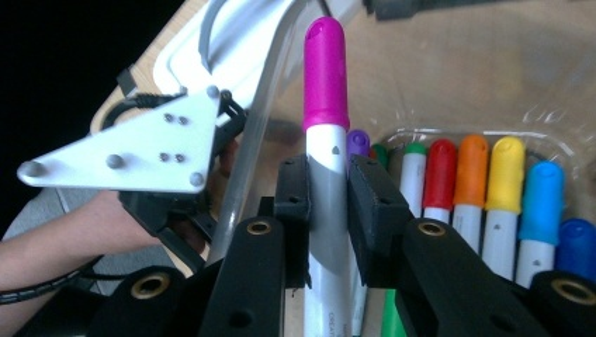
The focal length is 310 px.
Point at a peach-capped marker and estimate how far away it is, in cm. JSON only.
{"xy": [473, 156], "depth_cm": 18.7}
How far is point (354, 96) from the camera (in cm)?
25.8
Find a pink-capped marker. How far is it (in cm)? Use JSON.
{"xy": [328, 298], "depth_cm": 8.8}
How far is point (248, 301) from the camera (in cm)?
5.2
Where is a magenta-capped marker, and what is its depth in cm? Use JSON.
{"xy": [325, 80], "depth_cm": 10.4}
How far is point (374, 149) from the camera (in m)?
0.212
